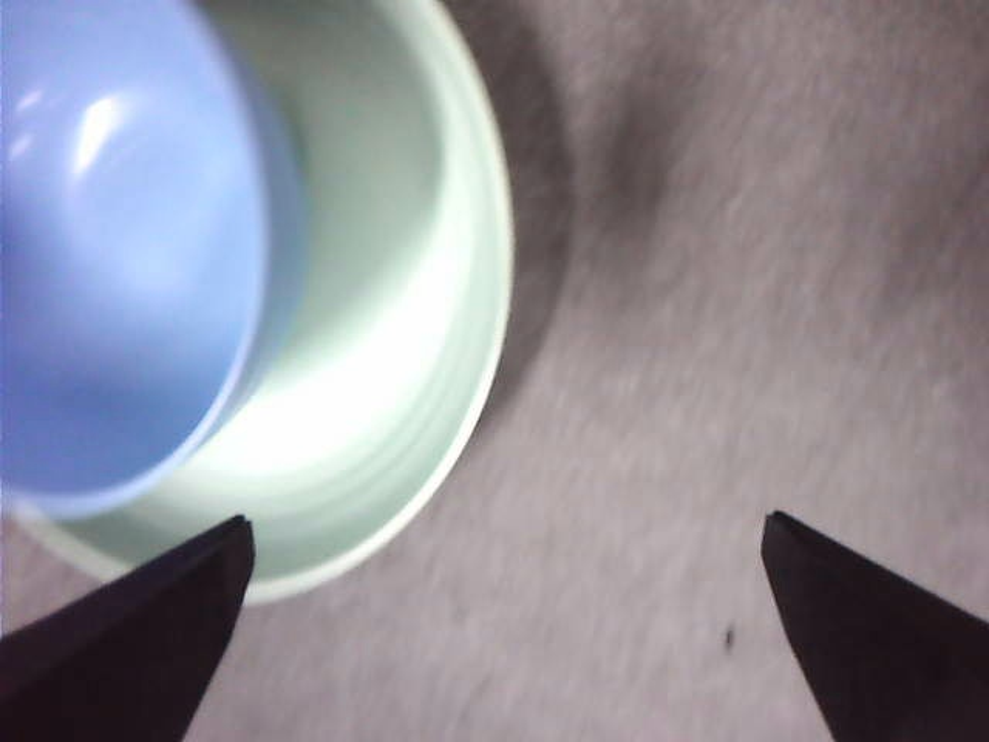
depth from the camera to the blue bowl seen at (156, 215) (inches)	8.7
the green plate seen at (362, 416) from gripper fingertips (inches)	4.2
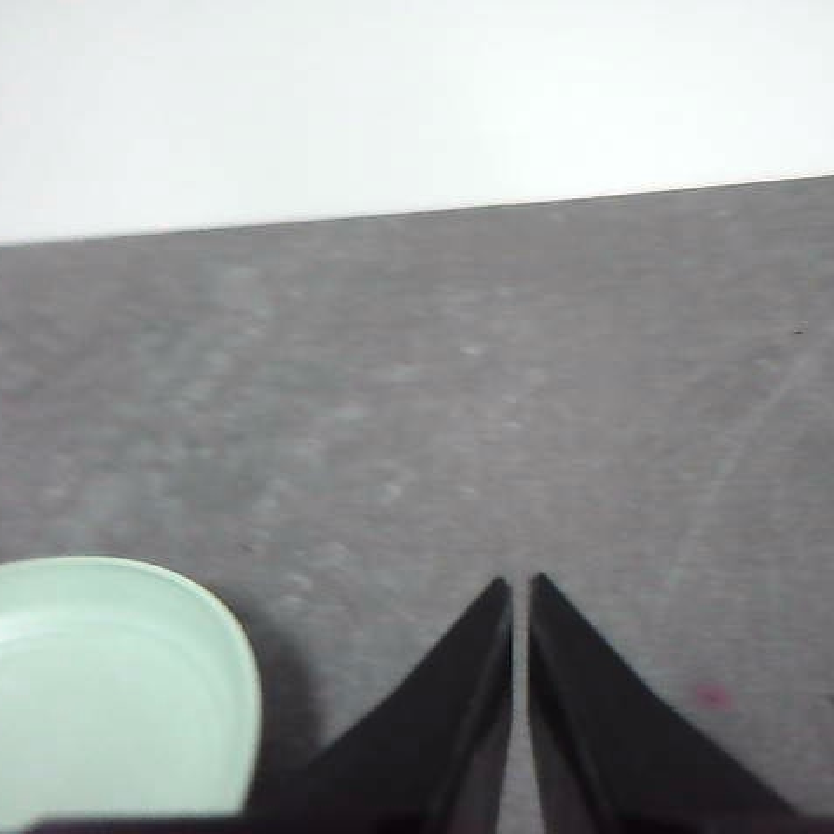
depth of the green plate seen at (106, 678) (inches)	10.9
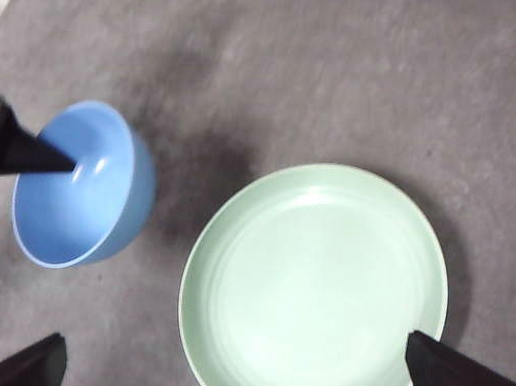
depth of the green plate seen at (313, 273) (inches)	14.0
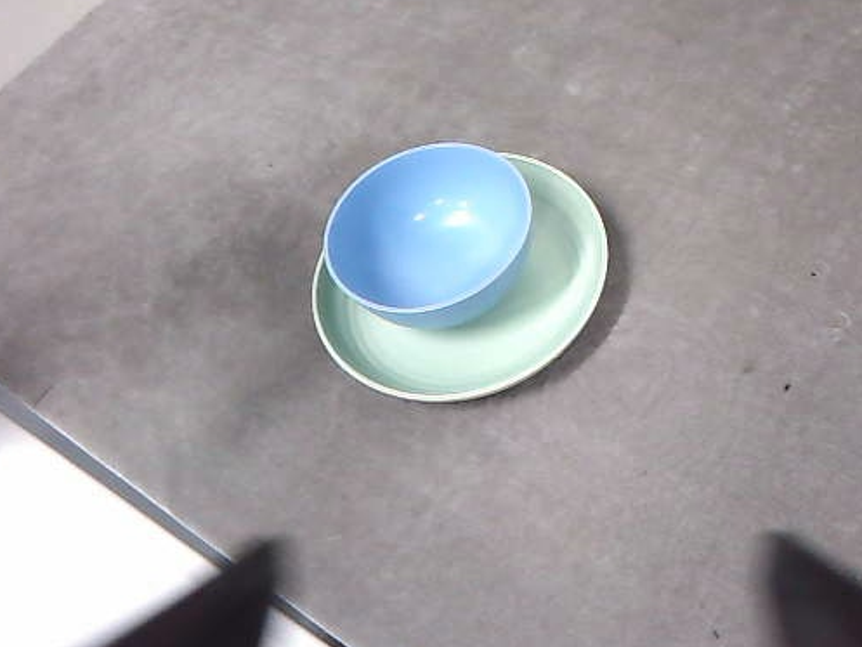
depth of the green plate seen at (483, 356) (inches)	19.6
